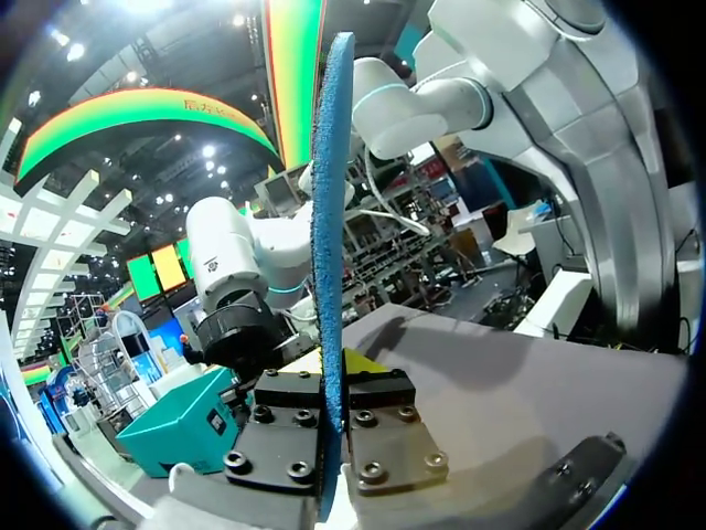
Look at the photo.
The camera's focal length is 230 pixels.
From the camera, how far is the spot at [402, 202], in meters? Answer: 2.785
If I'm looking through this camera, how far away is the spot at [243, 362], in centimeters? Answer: 20.4
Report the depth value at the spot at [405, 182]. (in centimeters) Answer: 262.3
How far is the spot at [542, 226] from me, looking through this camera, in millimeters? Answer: 749
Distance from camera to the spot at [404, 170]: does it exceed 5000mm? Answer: No.
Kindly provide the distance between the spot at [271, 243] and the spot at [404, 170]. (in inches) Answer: 105.8
